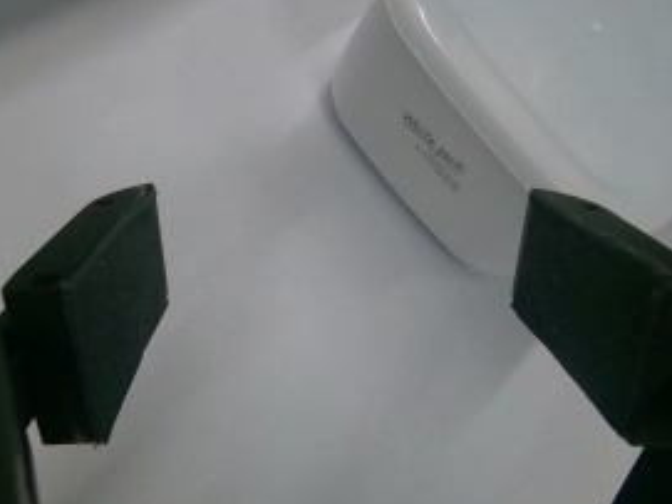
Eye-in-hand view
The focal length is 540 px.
**Is the box @ (549, 88) less than 8 cm out from the lens? (yes/no)**
No.

**Find which of the surface at (611, 294) and the surface at (35, 70) lies farther from the camera.**
The surface at (35, 70).

**I'd like the distance from the camera to the surface at (179, 13).**
19.3 cm.

**The surface at (147, 259) vs the surface at (249, 381): is the first one farther from the camera? (yes/no)**
No.

